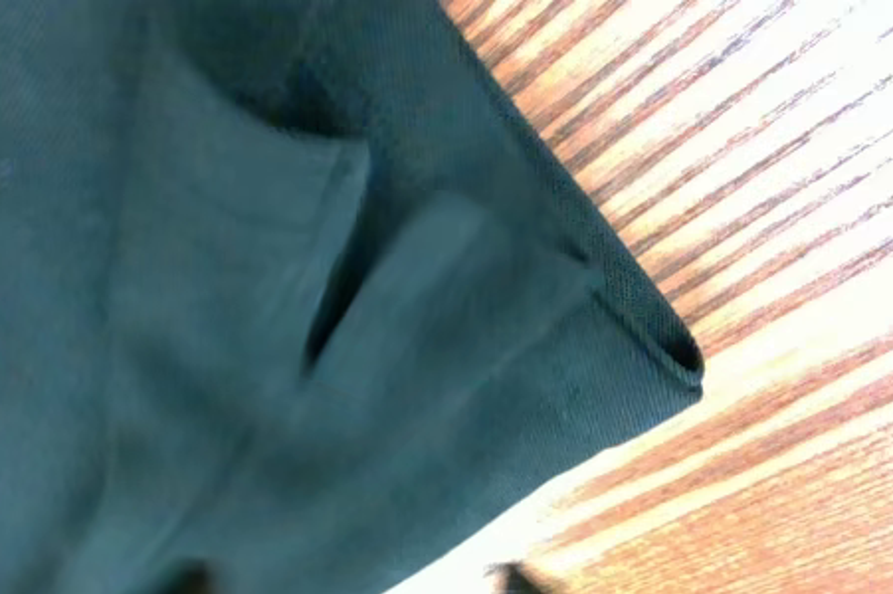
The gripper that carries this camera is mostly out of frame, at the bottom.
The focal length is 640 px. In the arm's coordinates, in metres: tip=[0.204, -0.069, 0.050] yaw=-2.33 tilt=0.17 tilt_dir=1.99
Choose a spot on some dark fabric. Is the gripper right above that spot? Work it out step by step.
Dark fabric: pixel (224, 313)
Going straight down, the gripper lands at: (375, 357)
Gap right in the image ~ -0.034 m
Gap up in the image ~ 0.009 m
Image right, in the arm's axes = (cos(yaw), sin(yaw)) = (cos(-2.33), sin(-2.33)) = (-0.688, -0.725)
Image up, in the arm's axes = (-sin(yaw), cos(yaw)) = (0.725, -0.688)
Move = gap right * image right + gap up * image up = -0.034 * (-0.688, -0.725) + 0.009 * (0.725, -0.688) = (0.030, 0.018) m
New position = tip + move = (0.204, -0.069) + (0.030, 0.018) = (0.234, -0.051) m
Distance to move = sqrt(0.030**2 + 0.018**2) = 0.035 m
Lined up (within 0.02 m)? 0.035 >= 0.02, so no
